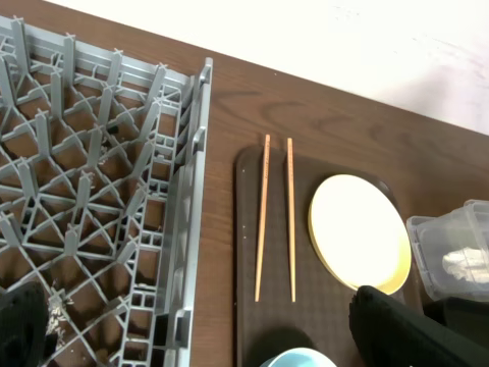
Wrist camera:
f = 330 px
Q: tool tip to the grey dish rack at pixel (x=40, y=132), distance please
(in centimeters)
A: 30.4 centimeters
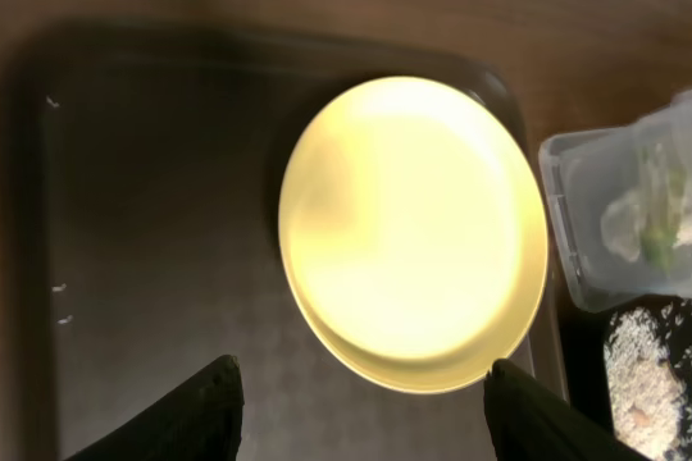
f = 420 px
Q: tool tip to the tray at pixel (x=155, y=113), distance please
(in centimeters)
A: 17.8 centimeters
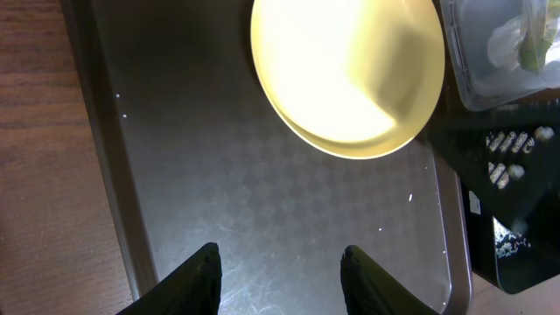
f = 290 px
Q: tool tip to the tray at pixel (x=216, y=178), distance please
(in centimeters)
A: 13.4 centimeters
